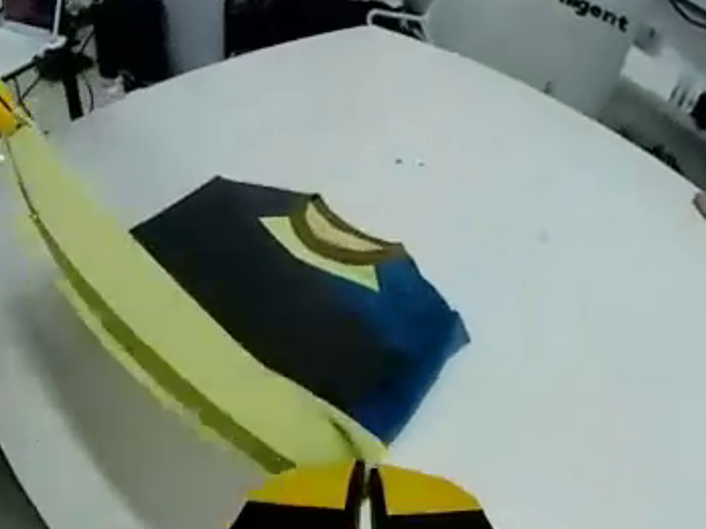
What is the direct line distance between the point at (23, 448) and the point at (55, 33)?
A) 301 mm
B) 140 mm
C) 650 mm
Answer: C)
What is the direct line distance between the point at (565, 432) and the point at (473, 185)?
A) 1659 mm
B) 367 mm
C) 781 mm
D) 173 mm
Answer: B)
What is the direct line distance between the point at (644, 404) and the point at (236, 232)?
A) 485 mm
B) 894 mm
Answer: A)
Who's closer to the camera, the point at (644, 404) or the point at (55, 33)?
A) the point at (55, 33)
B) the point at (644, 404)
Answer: B)
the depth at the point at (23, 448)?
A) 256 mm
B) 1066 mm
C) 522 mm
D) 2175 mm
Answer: A)
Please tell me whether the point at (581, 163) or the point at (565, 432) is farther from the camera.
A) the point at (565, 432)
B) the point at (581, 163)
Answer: B)
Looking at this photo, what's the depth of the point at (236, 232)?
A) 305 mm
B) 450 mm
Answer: B)
